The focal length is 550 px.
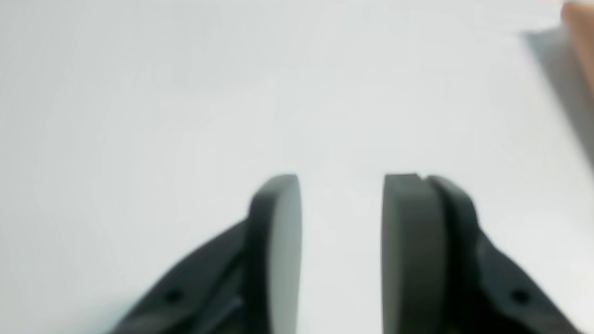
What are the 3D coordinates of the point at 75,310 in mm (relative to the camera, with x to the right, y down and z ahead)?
(-66, 43, 166)

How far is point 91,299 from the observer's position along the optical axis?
16.7cm

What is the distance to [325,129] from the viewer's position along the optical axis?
0.186 m

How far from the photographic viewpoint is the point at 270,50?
0.662ft

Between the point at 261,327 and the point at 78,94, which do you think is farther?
the point at 78,94

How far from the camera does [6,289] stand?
0.566 ft

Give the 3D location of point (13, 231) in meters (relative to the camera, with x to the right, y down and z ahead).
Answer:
(-0.088, 0.021, 0.181)

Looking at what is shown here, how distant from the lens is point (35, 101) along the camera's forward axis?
20.3 centimetres

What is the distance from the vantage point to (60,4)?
221 mm

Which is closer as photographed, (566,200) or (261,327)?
(261,327)

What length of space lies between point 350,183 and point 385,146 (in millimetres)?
17

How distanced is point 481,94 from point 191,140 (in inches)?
3.89

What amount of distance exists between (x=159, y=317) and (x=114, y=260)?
101 millimetres

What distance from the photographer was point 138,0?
0.218 m

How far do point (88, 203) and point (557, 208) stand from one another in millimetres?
149

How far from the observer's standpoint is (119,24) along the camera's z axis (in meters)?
0.214

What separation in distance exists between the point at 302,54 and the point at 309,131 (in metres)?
0.030

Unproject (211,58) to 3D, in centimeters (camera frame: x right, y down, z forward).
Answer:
(-2.9, -3.7, 20.3)

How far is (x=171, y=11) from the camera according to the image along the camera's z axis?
8.42 inches

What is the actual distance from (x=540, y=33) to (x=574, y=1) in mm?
15
